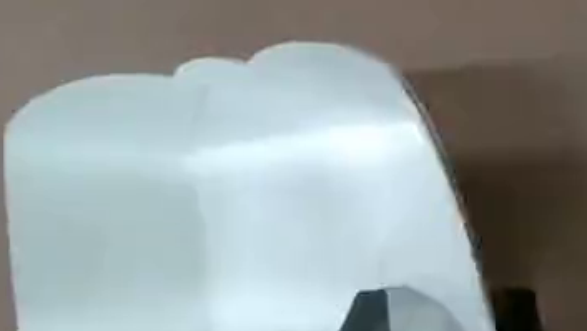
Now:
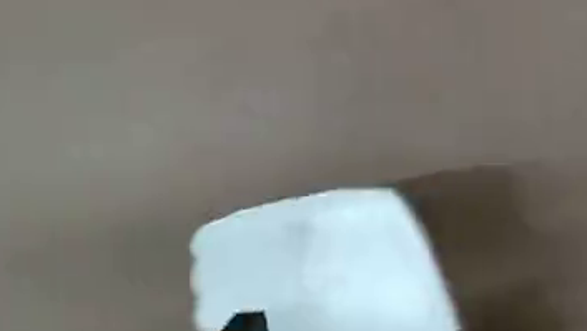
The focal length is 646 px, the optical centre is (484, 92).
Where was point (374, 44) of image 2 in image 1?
out of view
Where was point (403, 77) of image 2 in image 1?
out of view
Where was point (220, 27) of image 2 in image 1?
out of view
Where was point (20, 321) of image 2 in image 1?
out of view
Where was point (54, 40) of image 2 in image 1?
out of view
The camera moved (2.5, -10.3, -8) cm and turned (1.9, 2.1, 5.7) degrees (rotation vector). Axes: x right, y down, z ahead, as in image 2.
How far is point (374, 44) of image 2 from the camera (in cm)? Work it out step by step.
Match in image 1: out of view, so can't triangulate
Depth: about 23.9 cm
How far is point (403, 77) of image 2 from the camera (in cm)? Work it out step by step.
Match in image 1: out of view, so can't triangulate
Depth: about 23.8 cm
